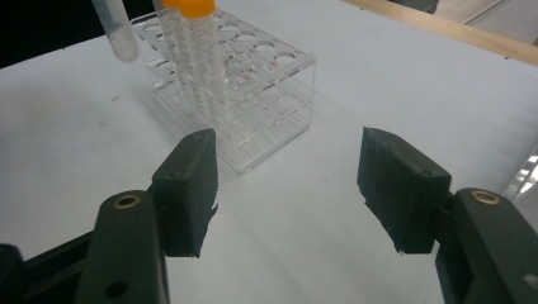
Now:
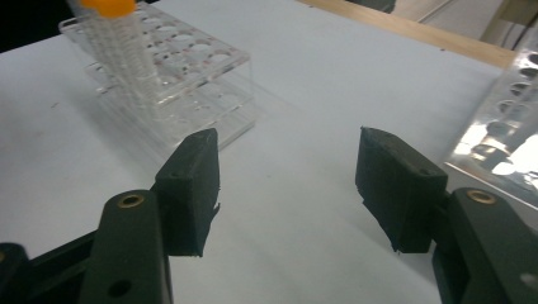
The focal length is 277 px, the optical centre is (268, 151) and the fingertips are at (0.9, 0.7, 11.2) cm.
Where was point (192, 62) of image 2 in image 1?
[257, 63]
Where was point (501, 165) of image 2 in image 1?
out of view
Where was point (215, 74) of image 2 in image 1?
[283, 76]
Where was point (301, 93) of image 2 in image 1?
[356, 97]
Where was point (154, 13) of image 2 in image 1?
[216, 13]
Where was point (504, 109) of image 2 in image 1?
out of view
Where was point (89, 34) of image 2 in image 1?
[158, 32]
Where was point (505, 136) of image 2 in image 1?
out of view
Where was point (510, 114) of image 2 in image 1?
out of view
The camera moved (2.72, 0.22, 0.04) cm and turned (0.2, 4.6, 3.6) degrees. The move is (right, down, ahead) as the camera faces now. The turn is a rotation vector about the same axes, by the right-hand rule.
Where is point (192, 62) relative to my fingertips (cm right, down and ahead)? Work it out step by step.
In image 1: (257, 63)
Lens distortion: small
Without the rotation = (257, 63) rotated by (-0.2, -4.6, -3.6) degrees = (229, 65)
Parallax in x = 229 − 192 = 37 px
Pixels from centre = 229 − 268 = -39 px
Depth = (focal length × move right − pixels from centre × move ahead) ÷ parallax = (277 × 2.72 − (-39) × 0.04) ÷ 37 = (753.44 − (-1.56)) ÷ 37 = 755 ÷ 37 = 20.4 cm
Right of the camera = (x − centre x) × depth ÷ focal length = (192 − 268) × 20.4 ÷ 277 = -5.6 cm
Down from the camera = (y − centre y) × depth ÷ focal length = (62 − 151) × 20.4 ÷ 277 = -6.6 cm
From the fingertips = (right, down, depth) − fingertips = (-5.6, -6.6, 20.4) − (0.9, 0.7, 11.2) = (-6.5, -7.3, 9.2) cm
Between the fingers? no
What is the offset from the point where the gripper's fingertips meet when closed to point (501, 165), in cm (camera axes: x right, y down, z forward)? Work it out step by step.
In image 1: out of view, so can't triangulate
Depth ≈ 12.8 cm
Right of the camera = (x − centre x) × depth ÷ focal length = (501 − 268) × 12.8 ÷ 277 = 10.8 cm
Down from the camera = (y − centre y) × depth ÷ focal length = (165 − 151) × 12.8 ÷ 277 = 0.6 cm
From the fingertips = (right, down, depth) − fingertips = (10.8, 0.6, 12.8) − (0.9, 0.7, 11.2) = (9.9, -0.1, 1.6) cm
Between the fingers? no
